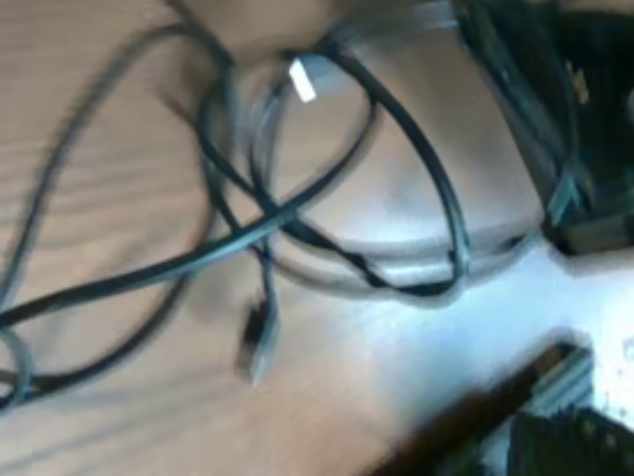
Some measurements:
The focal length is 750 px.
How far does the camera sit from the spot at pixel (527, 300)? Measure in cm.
Around 58.6 cm
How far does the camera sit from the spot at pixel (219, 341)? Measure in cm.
Around 35.2 cm
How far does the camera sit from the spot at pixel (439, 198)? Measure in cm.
Around 47.4 cm
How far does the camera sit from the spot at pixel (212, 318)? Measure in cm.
Around 34.6 cm
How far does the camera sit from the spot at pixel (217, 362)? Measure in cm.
Around 35.3 cm
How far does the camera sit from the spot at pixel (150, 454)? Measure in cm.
Around 33.1 cm
